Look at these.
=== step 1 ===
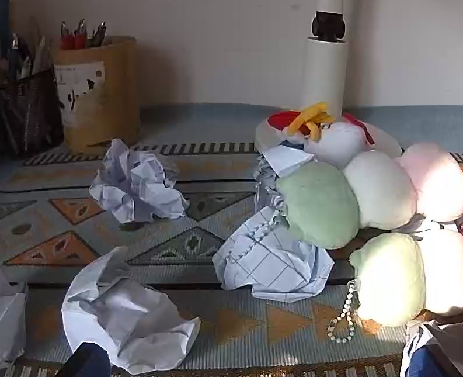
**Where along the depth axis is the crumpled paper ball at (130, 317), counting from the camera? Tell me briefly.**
Around 13.9 cm.

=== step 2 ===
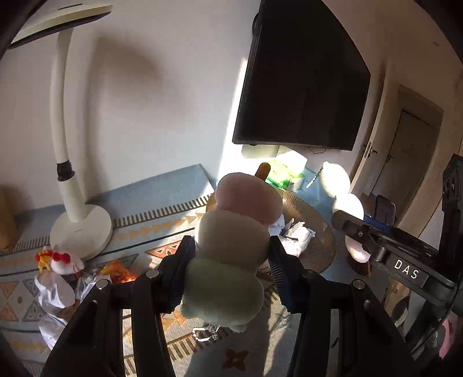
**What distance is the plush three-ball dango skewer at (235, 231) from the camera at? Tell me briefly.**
Looks like 10.3 cm.

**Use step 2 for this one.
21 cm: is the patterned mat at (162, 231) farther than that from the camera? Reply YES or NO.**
YES

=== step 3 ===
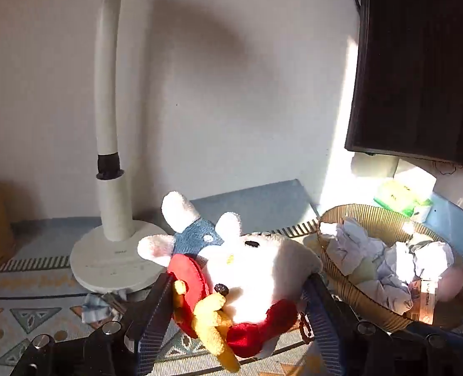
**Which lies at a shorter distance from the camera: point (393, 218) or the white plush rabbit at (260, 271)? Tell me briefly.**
That's the white plush rabbit at (260, 271).

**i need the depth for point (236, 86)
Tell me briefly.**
39.1 cm or so.

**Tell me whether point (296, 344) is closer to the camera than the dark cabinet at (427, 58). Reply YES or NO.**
YES

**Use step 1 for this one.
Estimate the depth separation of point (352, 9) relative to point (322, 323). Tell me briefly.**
Roughly 20.8 cm farther from the camera.

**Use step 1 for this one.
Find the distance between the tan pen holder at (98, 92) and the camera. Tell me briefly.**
The tan pen holder at (98, 92) sits about 33.8 cm away.

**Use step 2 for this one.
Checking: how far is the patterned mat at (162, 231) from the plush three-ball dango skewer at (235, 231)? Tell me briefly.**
About 27.5 cm apart.

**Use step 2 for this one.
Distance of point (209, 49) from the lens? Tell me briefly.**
That's 30.8 cm.

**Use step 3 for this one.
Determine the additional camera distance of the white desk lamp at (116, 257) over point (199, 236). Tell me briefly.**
19.6 cm more distance.

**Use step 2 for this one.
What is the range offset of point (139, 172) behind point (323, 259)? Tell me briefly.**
Something like 10.9 cm.

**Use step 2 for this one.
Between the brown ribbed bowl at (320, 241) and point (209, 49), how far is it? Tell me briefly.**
Estimated: 49.2 cm.

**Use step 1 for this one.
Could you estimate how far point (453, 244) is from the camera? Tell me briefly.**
17.0 cm, roughly.

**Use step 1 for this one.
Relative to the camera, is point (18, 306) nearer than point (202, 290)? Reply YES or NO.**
YES

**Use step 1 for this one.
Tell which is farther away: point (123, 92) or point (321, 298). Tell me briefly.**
point (123, 92)

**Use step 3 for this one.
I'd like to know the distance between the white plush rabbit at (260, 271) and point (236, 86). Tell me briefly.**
Around 35.4 cm, point to point.

